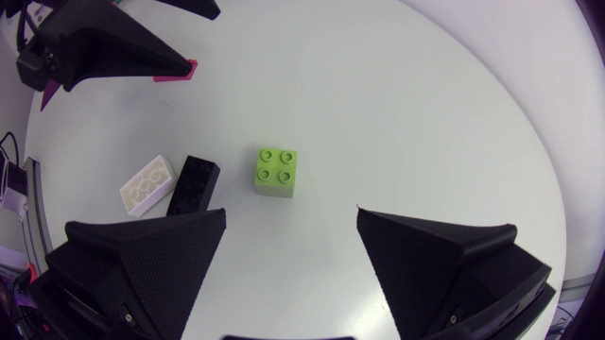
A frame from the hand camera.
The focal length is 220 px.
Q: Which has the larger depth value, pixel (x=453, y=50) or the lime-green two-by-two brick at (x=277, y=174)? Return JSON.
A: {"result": "pixel (x=453, y=50)"}
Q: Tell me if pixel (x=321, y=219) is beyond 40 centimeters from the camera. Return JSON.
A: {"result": false}
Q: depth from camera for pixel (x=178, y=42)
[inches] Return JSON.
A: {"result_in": 11.2}
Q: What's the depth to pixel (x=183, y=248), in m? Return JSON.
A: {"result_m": 0.069}
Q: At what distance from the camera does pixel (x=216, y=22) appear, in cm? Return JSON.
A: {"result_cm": 30.3}
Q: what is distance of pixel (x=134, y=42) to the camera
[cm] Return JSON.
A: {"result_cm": 7.1}
